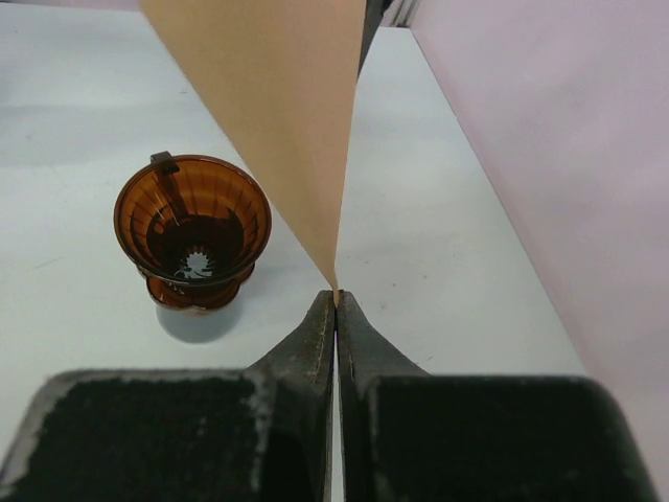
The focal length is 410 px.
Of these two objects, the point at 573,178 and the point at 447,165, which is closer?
the point at 573,178

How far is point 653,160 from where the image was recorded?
18.30 inches

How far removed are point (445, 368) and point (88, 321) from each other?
0.415 meters

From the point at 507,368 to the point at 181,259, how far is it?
43.4cm

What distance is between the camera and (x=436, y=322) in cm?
54.2

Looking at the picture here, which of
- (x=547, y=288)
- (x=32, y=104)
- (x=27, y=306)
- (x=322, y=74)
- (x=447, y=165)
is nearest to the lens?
(x=322, y=74)

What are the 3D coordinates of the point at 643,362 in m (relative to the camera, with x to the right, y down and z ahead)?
(0.383, 0.137, 0.508)

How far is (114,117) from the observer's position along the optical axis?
1.766 feet

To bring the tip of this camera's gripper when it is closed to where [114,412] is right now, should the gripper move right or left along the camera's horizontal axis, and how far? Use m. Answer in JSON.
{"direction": "left", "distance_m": 0.017}

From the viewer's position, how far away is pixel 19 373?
1.274ft

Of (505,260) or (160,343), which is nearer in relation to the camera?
(160,343)

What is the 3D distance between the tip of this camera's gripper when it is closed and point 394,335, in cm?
38.5

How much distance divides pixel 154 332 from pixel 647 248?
579mm

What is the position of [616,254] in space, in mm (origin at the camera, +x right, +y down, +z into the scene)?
(356, 2, 520)

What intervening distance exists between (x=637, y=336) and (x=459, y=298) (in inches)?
8.69

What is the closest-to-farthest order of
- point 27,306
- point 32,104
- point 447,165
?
point 27,306 < point 32,104 < point 447,165

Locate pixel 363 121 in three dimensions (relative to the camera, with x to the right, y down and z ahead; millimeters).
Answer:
(39, -215, 668)

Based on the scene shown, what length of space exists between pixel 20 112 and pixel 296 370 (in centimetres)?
61.0

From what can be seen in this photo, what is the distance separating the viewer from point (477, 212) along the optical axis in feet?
2.136

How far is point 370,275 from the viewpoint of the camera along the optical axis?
21.46 inches

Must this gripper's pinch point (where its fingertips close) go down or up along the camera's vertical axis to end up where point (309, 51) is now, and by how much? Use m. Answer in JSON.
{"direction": "up", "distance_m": 0.086}

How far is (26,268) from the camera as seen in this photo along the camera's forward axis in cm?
43.0

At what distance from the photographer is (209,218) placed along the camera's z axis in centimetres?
34.2

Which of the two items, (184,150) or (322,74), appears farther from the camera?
(184,150)

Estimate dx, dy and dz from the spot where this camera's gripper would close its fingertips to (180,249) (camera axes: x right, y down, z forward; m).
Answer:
(-0.134, -0.020, 0.196)

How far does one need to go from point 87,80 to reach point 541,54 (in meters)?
0.633

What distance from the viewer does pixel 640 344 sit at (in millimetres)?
509
